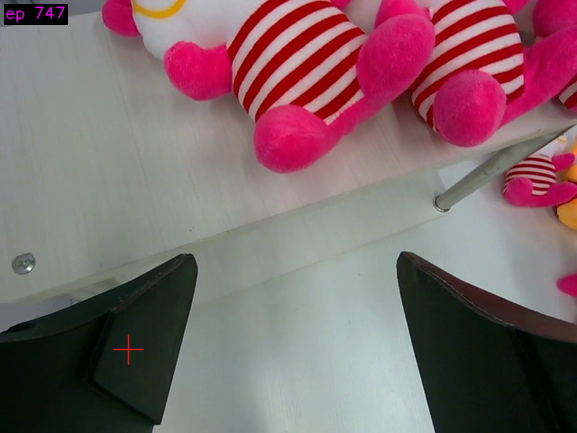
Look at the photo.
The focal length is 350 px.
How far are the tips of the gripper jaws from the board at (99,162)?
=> I estimate 15.7 cm.
